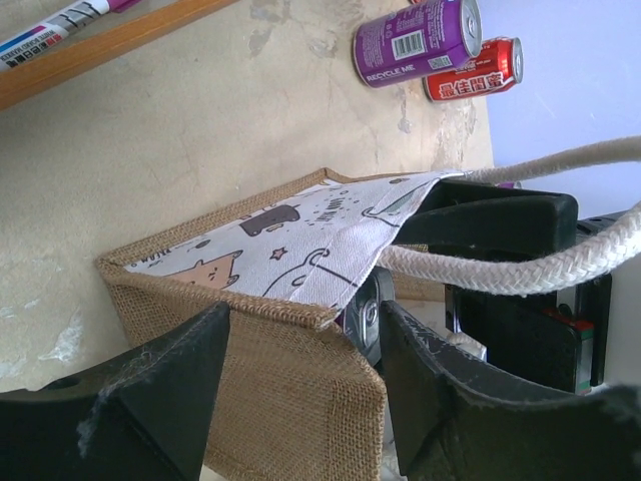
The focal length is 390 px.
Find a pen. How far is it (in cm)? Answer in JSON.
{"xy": [38, 39], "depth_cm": 18.3}
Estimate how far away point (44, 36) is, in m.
0.18
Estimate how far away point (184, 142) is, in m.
0.26
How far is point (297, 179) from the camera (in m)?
0.34
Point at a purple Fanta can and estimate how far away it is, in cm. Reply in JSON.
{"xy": [431, 37], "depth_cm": 34.4}
